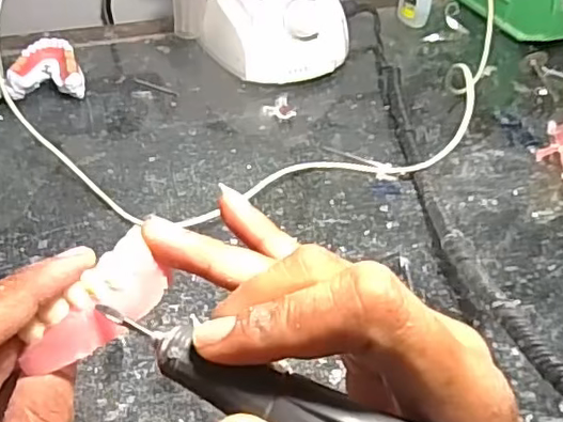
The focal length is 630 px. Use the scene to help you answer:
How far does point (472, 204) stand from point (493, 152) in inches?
2.50

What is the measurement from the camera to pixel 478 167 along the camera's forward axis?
476 millimetres

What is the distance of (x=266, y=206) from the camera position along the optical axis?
0.43 metres

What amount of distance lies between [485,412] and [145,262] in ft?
0.35

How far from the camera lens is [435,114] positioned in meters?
0.52

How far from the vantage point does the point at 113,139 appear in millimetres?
470

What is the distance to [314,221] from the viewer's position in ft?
1.39

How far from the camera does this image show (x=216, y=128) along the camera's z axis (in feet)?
1.61

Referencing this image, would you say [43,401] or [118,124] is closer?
[43,401]

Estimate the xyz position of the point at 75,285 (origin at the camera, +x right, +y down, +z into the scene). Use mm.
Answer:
(-65, 24, 191)

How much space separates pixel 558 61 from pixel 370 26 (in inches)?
6.54

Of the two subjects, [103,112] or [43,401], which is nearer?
[43,401]

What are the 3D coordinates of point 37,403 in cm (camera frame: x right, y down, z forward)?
(-7.2, 5.7, 17.8)

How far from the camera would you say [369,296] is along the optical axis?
0.510 ft

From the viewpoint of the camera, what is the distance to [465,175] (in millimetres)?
469

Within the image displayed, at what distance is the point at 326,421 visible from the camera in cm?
16.4

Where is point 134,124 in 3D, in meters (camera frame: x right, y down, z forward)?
(-0.117, -0.069, 0.486)

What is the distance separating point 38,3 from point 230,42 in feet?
0.68

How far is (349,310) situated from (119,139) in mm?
353

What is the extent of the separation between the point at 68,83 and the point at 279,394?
0.39m
